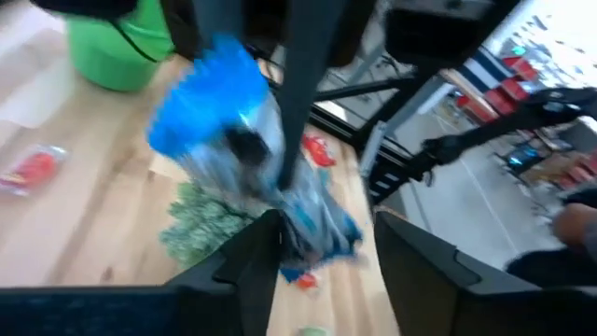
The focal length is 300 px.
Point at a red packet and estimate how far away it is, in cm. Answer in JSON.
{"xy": [32, 171], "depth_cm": 33.3}
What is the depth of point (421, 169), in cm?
92.7
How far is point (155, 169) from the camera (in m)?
0.427
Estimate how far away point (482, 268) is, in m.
0.066
